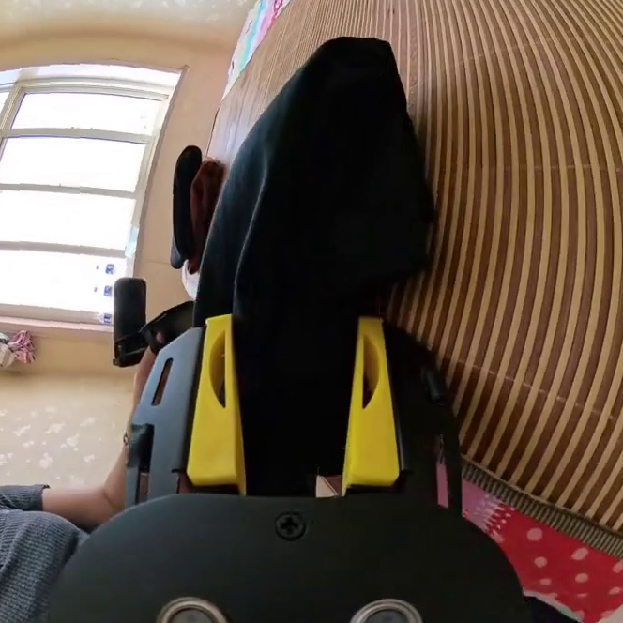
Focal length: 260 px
Distance of point (119, 205) from the lens?

1.39 metres.

What's the z-distance of point (105, 286) from the camera?

1.36 metres.

By how much does the camera's distance to point (104, 157) exceed its distance to point (195, 231)?

0.55 metres.

How far is point (100, 303) from me, looking through this camera?

1.37 metres.

i need the depth for point (182, 103)

1.26 metres.

Estimate the distance from the camera to point (498, 473).

0.09 metres.

